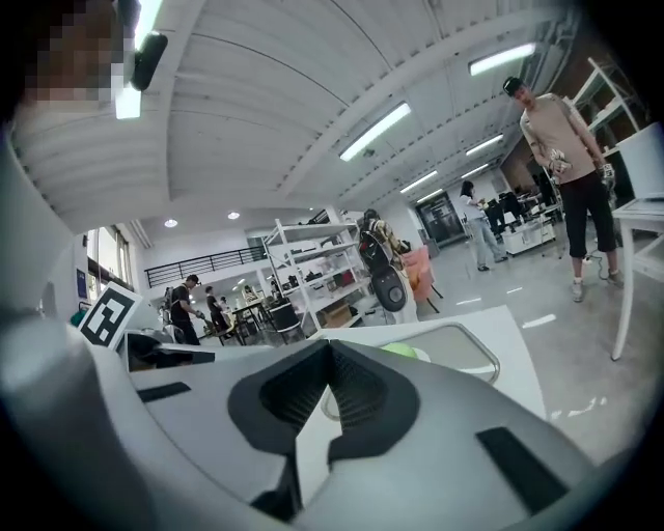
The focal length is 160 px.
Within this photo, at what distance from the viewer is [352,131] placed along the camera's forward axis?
2001 millimetres

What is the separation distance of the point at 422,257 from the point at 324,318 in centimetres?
175.0

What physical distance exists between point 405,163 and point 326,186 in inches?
83.31

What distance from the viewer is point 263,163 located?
80.94 inches

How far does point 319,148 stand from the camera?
2030 millimetres

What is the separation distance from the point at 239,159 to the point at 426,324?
2.628m

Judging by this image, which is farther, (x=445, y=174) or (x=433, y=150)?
(x=445, y=174)

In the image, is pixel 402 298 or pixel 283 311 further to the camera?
pixel 402 298

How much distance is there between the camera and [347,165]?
2902 mm

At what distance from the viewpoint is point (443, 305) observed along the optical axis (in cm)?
181.9

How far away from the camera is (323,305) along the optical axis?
218.8 cm

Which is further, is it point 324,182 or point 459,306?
point 324,182

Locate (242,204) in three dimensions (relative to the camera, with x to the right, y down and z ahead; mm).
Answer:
(-1591, -996, 2500)

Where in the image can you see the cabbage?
(402, 353)

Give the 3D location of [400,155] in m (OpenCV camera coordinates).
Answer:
(1.558, -2.355, 2.939)

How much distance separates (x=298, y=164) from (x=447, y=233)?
16.135ft

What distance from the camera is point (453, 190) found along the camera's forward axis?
13.667 ft

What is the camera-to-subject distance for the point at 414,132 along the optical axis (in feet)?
7.586
